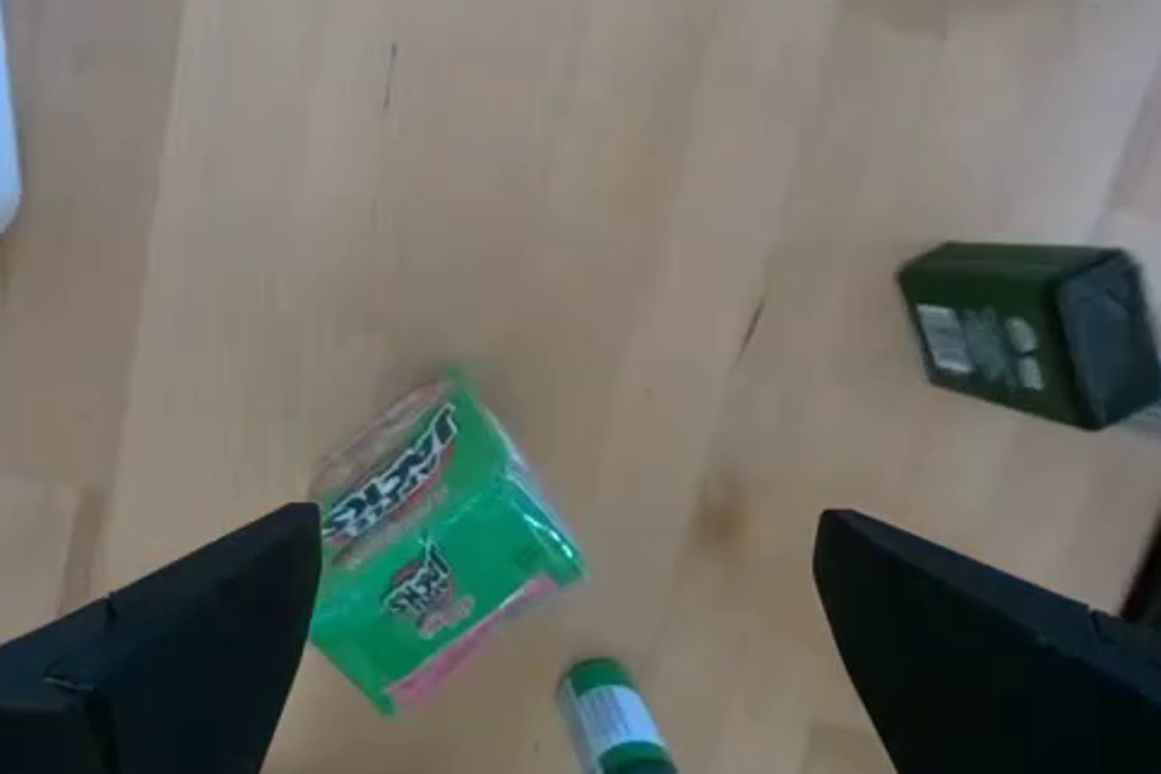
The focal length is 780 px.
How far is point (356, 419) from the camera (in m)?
0.312
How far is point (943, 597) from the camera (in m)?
0.079
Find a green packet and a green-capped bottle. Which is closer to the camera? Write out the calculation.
Green packet: pixel (433, 542), depth ≈ 19.6 cm
Green-capped bottle: pixel (618, 739), depth ≈ 30.0 cm
Compare the depths: 19.6 < 30.0
Closer: green packet
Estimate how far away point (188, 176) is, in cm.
28.4
